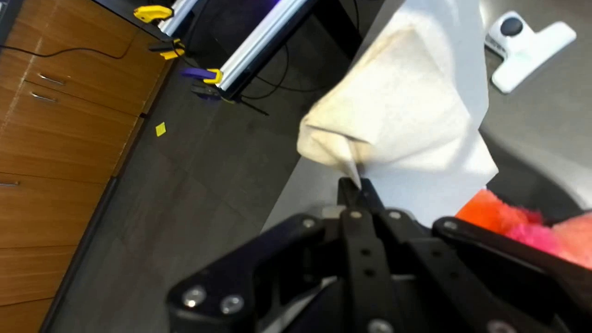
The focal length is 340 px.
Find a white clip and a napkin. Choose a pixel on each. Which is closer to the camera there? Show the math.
White clip: pixel (527, 53), depth ≈ 37.4 cm
Napkin: pixel (393, 97), depth ≈ 14.5 cm
Compare the depths: 14.5 < 37.4
Closer to the camera: napkin
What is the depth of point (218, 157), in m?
1.852
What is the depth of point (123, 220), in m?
2.186
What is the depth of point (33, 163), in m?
1.867
